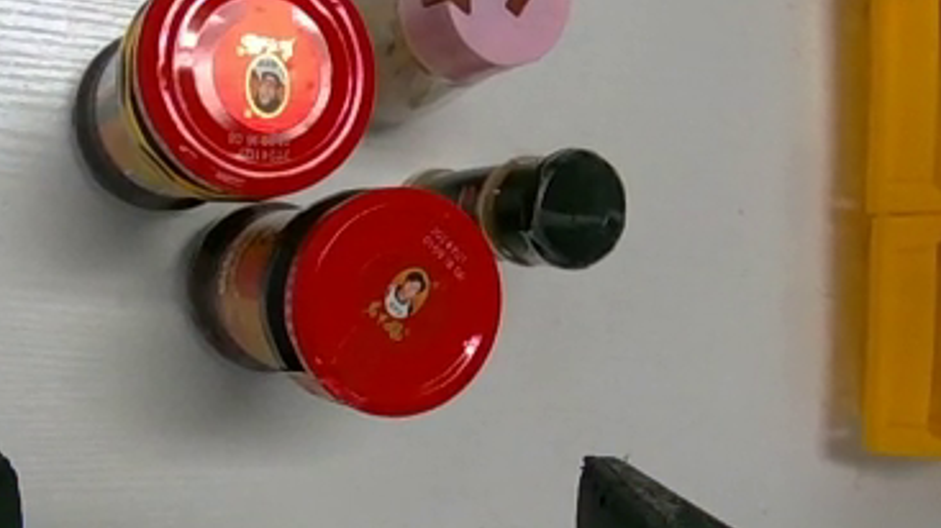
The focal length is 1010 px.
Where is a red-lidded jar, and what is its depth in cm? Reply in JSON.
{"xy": [232, 96], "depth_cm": 26.0}
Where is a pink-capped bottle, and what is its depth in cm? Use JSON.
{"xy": [460, 8], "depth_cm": 31.3}
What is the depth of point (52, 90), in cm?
37.2
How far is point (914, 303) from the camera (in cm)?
49.1
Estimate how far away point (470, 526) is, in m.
0.460
